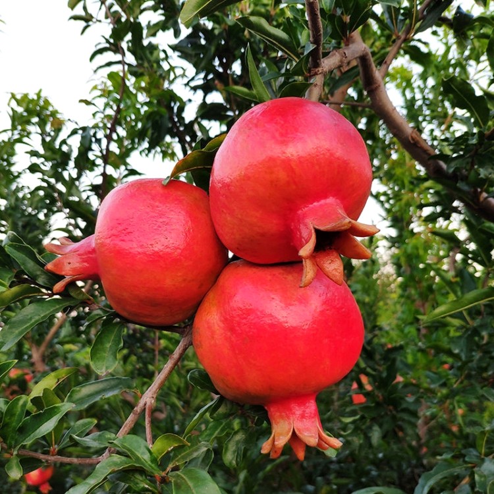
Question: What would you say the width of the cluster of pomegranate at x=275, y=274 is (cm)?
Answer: 18.1 cm

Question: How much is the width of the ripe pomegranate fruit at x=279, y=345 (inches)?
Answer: 3.5 in

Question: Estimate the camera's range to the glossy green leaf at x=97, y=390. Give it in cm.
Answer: 49.7 cm

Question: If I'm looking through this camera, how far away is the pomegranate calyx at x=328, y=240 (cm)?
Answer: 40.1 cm

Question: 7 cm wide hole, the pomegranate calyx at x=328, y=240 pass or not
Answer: Yes

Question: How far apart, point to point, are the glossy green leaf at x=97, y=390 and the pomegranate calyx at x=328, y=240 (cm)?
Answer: 19.5 cm

